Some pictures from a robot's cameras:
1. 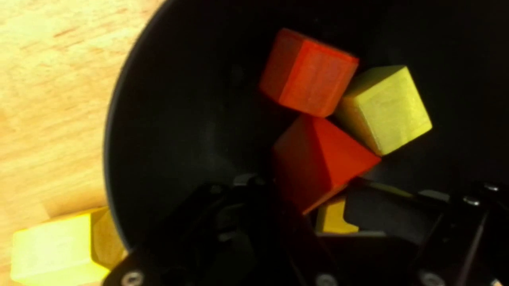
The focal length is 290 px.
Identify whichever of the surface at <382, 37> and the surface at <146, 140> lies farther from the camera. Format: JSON {"answer": "surface at <382, 37>"}
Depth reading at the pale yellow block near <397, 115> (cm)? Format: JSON {"answer_cm": 13}
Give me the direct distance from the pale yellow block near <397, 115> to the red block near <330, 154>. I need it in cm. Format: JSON {"answer_cm": 4}
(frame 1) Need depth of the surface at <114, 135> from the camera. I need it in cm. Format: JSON {"answer_cm": 10}
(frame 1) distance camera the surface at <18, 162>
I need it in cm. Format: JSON {"answer_cm": 17}
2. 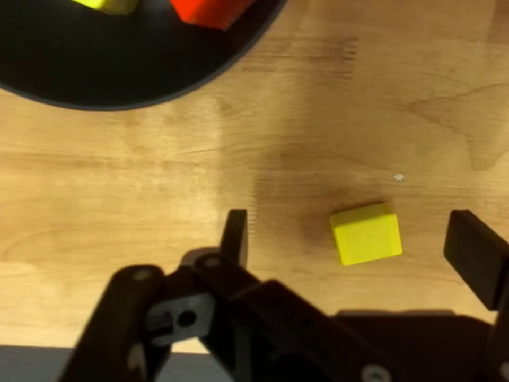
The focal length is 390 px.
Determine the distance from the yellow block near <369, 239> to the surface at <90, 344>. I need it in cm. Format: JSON {"answer_cm": 18}
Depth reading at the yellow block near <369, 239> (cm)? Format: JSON {"answer_cm": 23}
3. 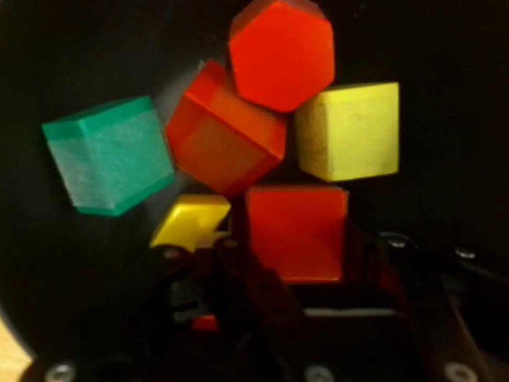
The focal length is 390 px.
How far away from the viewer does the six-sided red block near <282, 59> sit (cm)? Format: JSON {"answer_cm": 13}
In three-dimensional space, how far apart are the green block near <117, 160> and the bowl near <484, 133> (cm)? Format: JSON {"answer_cm": 12}
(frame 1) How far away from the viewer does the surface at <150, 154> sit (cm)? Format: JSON {"answer_cm": 12}
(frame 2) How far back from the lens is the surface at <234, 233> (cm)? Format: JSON {"answer_cm": 14}
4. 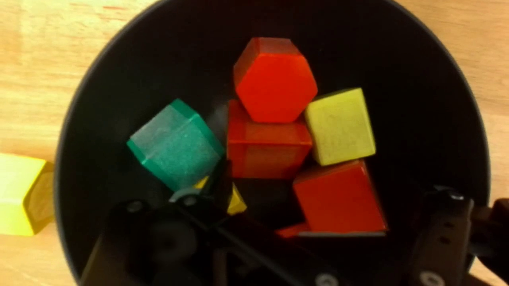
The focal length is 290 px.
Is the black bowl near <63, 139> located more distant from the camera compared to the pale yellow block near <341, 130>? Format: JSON {"answer": false}
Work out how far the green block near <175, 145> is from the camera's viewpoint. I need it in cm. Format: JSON {"answer_cm": 14}
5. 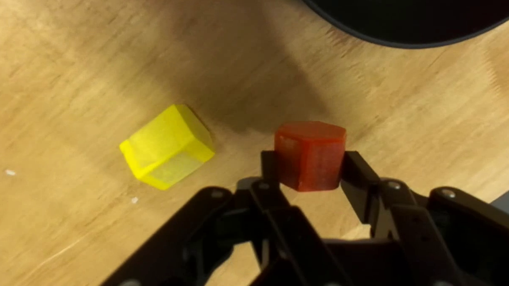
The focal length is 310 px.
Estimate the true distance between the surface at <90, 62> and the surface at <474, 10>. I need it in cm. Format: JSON {"answer_cm": 20}
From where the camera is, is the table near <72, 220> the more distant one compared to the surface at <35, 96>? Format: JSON {"answer": true}
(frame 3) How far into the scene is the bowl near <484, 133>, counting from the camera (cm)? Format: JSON {"answer_cm": 14}
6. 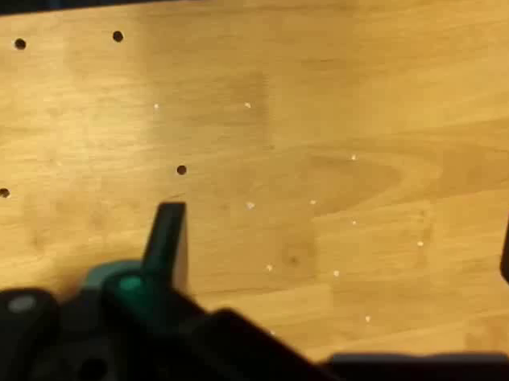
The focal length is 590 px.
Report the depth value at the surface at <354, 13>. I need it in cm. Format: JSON {"answer_cm": 53}
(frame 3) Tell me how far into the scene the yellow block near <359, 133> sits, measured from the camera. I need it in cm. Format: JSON {"answer_cm": 14}
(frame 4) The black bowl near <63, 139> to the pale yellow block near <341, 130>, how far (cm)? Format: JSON {"answer_cm": 12}
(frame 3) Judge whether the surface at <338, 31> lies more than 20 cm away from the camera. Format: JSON {"answer": false}
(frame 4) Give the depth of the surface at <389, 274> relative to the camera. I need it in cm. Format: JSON {"answer_cm": 8}
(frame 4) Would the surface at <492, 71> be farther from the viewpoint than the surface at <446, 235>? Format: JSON {"answer": true}
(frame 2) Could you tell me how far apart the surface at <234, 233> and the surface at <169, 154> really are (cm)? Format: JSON {"answer_cm": 11}
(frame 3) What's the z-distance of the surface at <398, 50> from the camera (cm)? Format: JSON {"answer_cm": 15}
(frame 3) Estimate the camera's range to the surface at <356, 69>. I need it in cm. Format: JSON {"answer_cm": 16}
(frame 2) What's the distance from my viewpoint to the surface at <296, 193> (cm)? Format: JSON {"answer_cm": 24}
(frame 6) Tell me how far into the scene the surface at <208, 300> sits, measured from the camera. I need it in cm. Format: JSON {"answer_cm": 60}
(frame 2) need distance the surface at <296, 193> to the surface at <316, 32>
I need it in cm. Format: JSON {"answer_cm": 9}
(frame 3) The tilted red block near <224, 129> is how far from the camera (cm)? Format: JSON {"answer_cm": 13}
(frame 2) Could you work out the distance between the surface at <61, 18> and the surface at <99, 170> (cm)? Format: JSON {"answer_cm": 8}
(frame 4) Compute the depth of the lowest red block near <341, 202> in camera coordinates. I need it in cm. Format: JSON {"answer_cm": 15}
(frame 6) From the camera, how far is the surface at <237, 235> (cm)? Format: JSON {"answer_cm": 58}
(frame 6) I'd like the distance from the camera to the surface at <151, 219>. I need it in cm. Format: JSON {"answer_cm": 56}
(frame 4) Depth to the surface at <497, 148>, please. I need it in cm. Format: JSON {"answer_cm": 19}
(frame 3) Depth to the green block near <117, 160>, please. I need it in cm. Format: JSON {"answer_cm": 13}
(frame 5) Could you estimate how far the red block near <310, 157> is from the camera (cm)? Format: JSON {"answer_cm": 15}
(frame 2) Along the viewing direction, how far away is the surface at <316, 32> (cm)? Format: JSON {"answer_cm": 20}
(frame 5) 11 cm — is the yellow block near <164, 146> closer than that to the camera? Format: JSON {"answer": false}
